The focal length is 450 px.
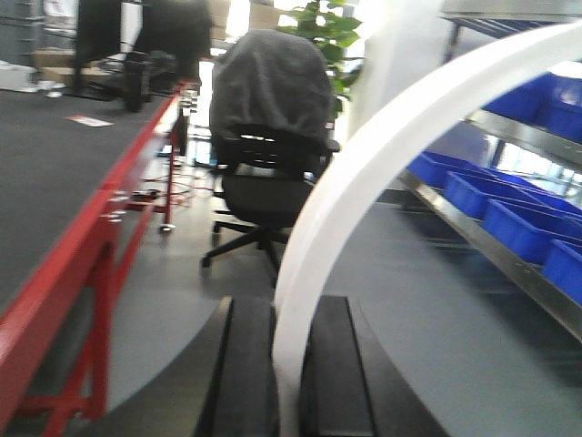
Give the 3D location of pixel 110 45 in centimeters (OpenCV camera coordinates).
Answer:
(-68.0, -60.4, 191.6)

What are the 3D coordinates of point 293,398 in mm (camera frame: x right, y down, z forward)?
(2, 37, 89)

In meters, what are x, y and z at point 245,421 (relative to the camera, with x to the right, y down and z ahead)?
(-0.006, 0.035, 0.075)

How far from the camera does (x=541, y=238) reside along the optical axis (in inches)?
77.53

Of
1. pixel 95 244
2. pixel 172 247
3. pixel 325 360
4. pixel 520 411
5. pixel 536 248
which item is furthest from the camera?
pixel 172 247

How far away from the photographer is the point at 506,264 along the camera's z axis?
2.060m

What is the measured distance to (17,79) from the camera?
174.8cm

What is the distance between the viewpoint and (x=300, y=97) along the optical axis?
2323 millimetres

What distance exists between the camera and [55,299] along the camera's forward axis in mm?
697

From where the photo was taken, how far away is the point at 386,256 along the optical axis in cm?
264.6

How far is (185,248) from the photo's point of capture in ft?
7.813

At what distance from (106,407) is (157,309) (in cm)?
61.6

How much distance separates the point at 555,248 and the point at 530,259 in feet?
0.487

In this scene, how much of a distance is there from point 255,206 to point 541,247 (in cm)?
119.1

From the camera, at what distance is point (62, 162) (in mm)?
1131

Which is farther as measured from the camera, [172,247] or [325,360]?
[172,247]

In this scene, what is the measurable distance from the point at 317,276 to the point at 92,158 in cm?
120.0

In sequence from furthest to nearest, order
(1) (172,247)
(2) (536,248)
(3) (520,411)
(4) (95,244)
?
(1) (172,247) > (2) (536,248) > (3) (520,411) > (4) (95,244)

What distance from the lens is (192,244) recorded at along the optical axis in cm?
242.8

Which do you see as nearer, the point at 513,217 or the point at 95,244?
the point at 95,244

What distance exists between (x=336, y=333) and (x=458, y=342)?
2.114 m

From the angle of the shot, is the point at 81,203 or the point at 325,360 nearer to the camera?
the point at 325,360

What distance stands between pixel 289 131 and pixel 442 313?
111.2cm
